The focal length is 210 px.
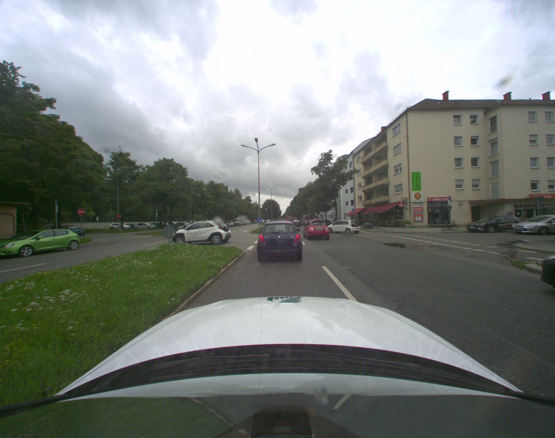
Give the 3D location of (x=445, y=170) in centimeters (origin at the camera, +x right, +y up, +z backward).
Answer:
(2069, 594, -2623)

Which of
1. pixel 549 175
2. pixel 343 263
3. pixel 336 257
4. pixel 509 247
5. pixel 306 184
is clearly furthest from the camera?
pixel 306 184

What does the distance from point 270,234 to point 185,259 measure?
283 centimetres

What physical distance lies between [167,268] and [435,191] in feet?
101

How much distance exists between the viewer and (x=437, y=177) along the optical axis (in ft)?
86.0

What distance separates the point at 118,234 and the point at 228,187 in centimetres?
3077

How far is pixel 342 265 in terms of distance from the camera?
22.5 feet

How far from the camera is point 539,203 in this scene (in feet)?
70.3

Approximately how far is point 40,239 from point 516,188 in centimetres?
4374

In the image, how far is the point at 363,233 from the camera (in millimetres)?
21594

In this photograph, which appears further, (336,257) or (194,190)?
(194,190)

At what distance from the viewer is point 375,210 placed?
3164cm

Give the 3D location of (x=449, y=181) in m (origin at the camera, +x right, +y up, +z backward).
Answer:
(21.24, 4.55, -26.26)

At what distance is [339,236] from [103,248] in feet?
58.1

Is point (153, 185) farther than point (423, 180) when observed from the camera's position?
Yes

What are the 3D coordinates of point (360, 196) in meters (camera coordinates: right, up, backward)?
(16.46, 4.27, -42.95)

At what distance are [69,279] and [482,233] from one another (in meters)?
25.1

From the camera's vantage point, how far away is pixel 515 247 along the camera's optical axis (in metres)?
10.2

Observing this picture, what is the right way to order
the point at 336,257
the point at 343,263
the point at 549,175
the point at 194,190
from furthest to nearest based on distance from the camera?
the point at 194,190, the point at 549,175, the point at 336,257, the point at 343,263

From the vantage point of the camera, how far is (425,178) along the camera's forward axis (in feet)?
85.9

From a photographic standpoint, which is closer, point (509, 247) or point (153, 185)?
point (509, 247)

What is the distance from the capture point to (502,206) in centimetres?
2483

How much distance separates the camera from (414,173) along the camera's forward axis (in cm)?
2620
